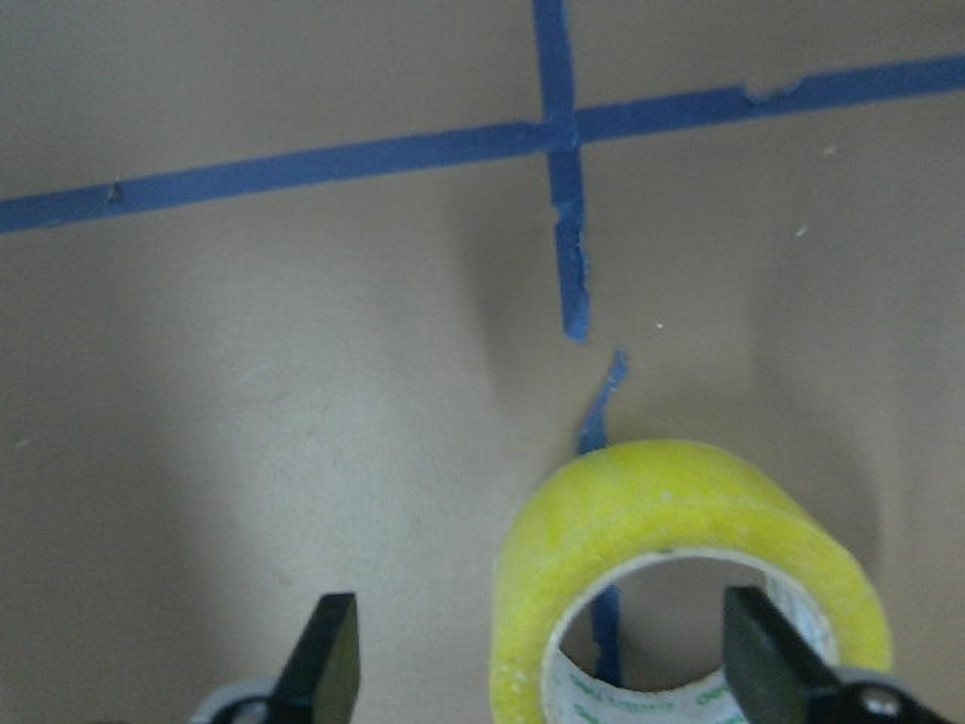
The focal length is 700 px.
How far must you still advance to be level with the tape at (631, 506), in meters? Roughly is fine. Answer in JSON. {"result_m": 0.03}
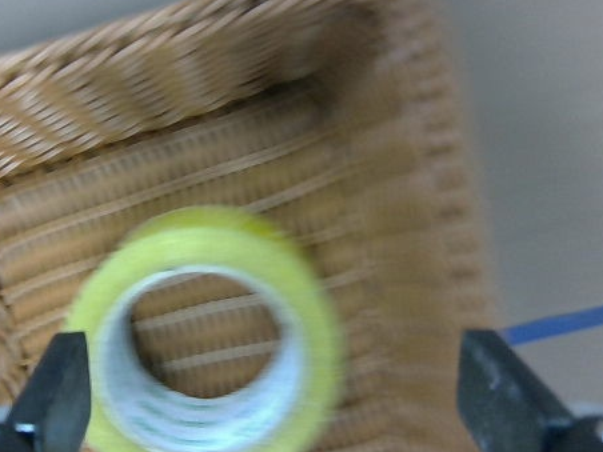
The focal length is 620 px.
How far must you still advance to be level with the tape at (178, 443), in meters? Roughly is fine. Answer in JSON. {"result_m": 0.08}
